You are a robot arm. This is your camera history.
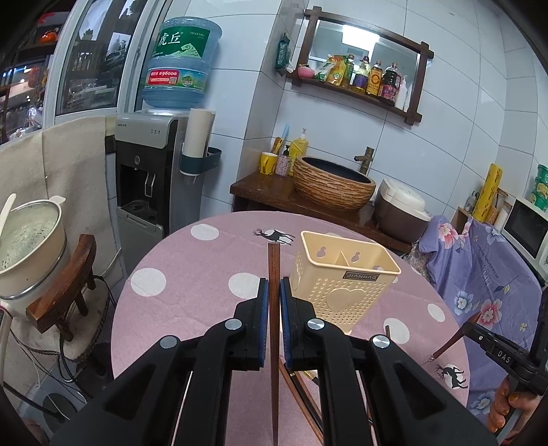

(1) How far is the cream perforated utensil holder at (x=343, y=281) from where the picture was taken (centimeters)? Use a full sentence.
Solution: The cream perforated utensil holder at (x=343, y=281) appears at a camera distance of 24.7 cm.
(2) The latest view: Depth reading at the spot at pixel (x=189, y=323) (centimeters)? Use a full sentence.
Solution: The image puts the spot at pixel (x=189, y=323) at a depth of 27.9 cm.
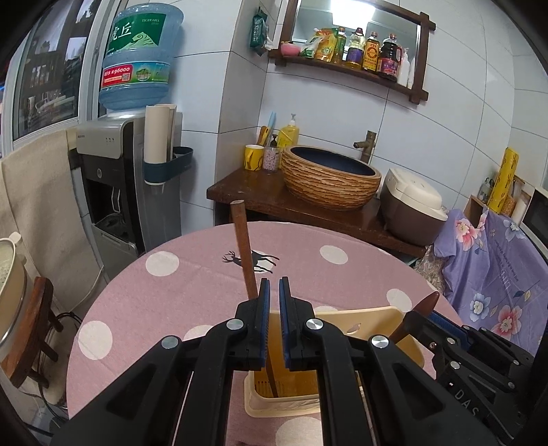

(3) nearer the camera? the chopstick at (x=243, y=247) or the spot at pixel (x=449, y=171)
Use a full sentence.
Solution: In this photo, of the chopstick at (x=243, y=247) and the spot at pixel (x=449, y=171), the one closer to the camera is the chopstick at (x=243, y=247).
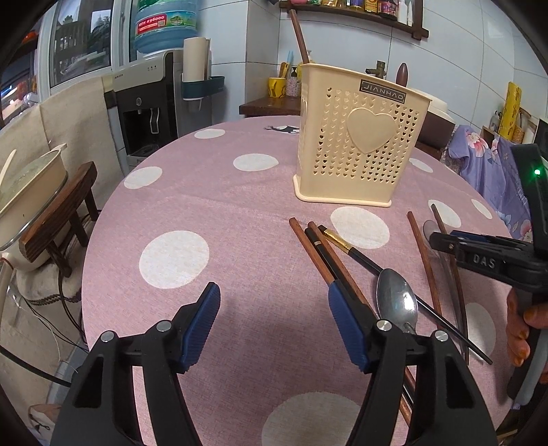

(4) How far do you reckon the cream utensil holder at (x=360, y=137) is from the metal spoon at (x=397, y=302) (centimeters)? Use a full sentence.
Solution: The cream utensil holder at (x=360, y=137) and the metal spoon at (x=397, y=302) are 15.9 cm apart.
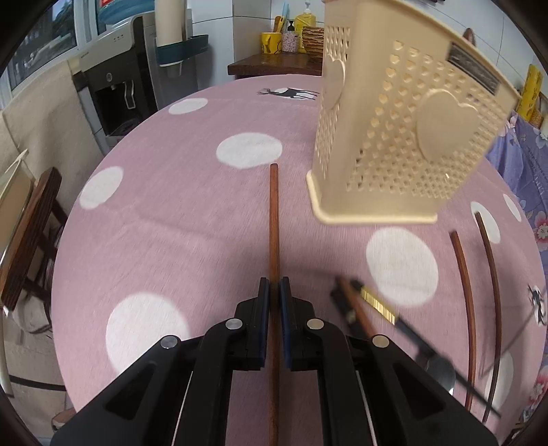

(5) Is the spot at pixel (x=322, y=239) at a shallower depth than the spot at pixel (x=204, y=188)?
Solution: yes
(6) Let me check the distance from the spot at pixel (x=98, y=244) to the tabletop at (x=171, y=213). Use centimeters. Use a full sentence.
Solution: As the crow flies, the spot at pixel (x=98, y=244) to the tabletop at (x=171, y=213) is 8.1 cm.
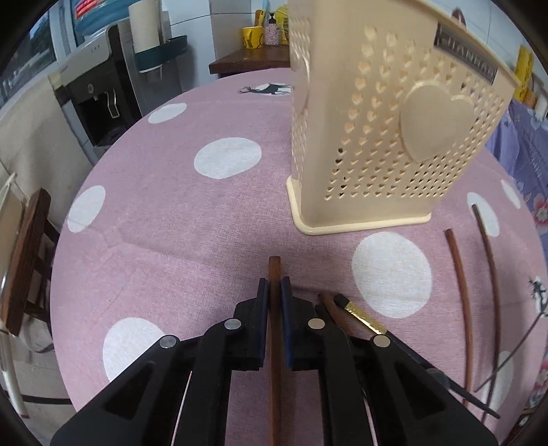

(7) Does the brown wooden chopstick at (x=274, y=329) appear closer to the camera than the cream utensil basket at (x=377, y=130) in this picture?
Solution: no
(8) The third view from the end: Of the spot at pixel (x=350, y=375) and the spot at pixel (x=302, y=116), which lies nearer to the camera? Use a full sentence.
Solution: Between the spot at pixel (x=350, y=375) and the spot at pixel (x=302, y=116), the one more in the foreground is the spot at pixel (x=350, y=375).
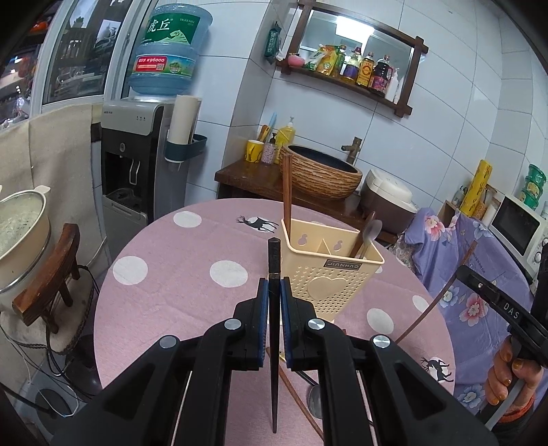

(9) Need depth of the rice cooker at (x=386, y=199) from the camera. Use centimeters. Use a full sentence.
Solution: In this image, the depth of the rice cooker at (x=386, y=199) is roughly 68.5 cm.
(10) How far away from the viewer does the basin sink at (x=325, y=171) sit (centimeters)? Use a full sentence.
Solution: From the look of it, the basin sink at (x=325, y=171) is 74.1 cm from the camera.
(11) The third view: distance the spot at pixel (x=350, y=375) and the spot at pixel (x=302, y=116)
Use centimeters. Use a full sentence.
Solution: The real-world distance between the spot at pixel (x=350, y=375) and the spot at pixel (x=302, y=116) is approximately 24.3 cm.
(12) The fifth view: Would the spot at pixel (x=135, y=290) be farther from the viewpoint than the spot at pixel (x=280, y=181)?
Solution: no
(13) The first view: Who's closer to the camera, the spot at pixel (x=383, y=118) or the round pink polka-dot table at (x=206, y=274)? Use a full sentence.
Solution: Of the spot at pixel (x=383, y=118) and the round pink polka-dot table at (x=206, y=274), the camera is closer to the round pink polka-dot table at (x=206, y=274).
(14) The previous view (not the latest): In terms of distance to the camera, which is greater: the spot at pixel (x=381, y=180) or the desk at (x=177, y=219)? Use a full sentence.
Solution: Looking at the spot at pixel (x=381, y=180) and the desk at (x=177, y=219), the one further back is the desk at (x=177, y=219).
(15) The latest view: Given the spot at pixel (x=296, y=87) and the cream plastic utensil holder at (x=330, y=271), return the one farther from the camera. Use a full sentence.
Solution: Of the spot at pixel (x=296, y=87) and the cream plastic utensil holder at (x=330, y=271), the more distant from the viewpoint is the spot at pixel (x=296, y=87).
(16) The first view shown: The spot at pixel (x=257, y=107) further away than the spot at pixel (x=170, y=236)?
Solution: yes
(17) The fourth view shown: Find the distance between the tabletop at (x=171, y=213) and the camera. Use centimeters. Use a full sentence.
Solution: From the lens, the tabletop at (x=171, y=213) is about 16.1 cm away.
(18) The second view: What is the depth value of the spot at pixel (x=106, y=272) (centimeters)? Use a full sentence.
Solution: From the lens, the spot at pixel (x=106, y=272) is about 77.8 cm away.
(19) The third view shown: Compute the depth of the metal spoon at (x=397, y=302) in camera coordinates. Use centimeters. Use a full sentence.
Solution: Measured from the camera, the metal spoon at (x=397, y=302) is 13.3 cm away.
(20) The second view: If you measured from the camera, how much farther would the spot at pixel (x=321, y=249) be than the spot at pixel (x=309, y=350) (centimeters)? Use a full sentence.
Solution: The offset in depth of the spot at pixel (x=321, y=249) relative to the spot at pixel (x=309, y=350) is 42.7 cm.
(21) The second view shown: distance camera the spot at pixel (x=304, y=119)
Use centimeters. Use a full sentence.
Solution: The spot at pixel (x=304, y=119) has a depth from the camera of 90.6 cm.
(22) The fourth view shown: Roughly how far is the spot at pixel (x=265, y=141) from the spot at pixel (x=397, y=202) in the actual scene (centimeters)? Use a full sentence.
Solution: The 3D distance between the spot at pixel (x=265, y=141) and the spot at pixel (x=397, y=202) comes to 15.2 cm.
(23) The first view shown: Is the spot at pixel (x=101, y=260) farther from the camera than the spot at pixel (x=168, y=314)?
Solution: yes
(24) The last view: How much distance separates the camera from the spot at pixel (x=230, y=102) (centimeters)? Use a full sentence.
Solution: Seen from the camera, the spot at pixel (x=230, y=102) lies at a depth of 70.9 cm.
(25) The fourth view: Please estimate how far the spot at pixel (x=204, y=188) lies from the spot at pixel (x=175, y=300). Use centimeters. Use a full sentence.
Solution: The direct distance between the spot at pixel (x=204, y=188) and the spot at pixel (x=175, y=300) works out to 10.0 cm.
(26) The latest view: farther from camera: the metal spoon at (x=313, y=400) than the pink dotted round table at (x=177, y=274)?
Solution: no
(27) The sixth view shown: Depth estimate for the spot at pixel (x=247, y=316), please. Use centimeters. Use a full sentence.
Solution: From where the picture was taken, the spot at pixel (x=247, y=316) is about 8.3 cm away.
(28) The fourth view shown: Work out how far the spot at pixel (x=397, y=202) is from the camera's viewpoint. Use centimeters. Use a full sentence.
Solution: Measured from the camera, the spot at pixel (x=397, y=202) is 14.1 cm away.
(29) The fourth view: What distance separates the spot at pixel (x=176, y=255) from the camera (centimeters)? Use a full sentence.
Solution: From where the picture was taken, the spot at pixel (x=176, y=255) is about 14.0 cm away.
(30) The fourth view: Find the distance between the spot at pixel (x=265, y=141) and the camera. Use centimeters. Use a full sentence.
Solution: The range from the camera to the spot at pixel (x=265, y=141) is 22.0 cm.
